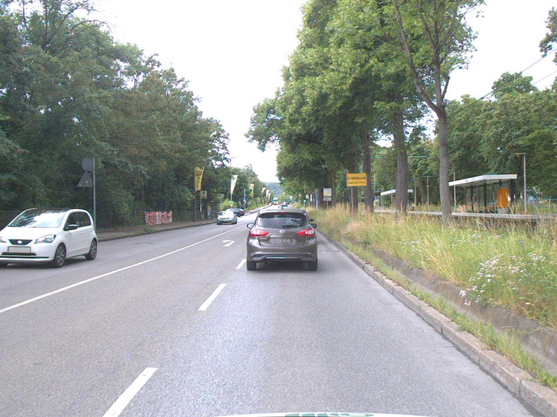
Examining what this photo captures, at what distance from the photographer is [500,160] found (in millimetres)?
48503

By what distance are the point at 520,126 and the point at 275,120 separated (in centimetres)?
2317

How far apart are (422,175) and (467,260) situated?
6921cm

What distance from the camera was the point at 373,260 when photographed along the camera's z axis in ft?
45.3

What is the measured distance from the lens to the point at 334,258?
17.3 m

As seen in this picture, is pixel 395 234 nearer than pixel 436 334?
No

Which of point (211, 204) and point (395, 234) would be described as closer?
point (395, 234)

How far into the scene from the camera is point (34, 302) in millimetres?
8965

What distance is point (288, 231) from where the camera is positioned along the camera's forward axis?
43.4 ft

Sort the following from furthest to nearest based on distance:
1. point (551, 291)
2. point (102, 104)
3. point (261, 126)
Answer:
point (261, 126)
point (102, 104)
point (551, 291)

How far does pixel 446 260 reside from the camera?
9.07m

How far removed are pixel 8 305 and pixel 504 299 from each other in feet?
23.2

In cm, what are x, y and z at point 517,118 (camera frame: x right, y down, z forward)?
(1962, -706, 4534)

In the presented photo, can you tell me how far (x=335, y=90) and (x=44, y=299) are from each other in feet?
43.5

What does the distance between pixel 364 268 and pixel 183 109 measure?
44.4 metres

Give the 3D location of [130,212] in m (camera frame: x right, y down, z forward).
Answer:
(-10.16, 0.25, 39.10)

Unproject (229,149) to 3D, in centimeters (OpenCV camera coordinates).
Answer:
(-659, -758, 7571)

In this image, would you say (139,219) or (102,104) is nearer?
(102,104)

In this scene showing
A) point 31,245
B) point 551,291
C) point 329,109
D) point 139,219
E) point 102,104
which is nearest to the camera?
point 551,291

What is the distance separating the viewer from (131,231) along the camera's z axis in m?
34.9

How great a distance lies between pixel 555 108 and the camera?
143 ft

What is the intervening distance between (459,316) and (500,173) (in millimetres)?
45261

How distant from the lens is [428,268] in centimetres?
1008
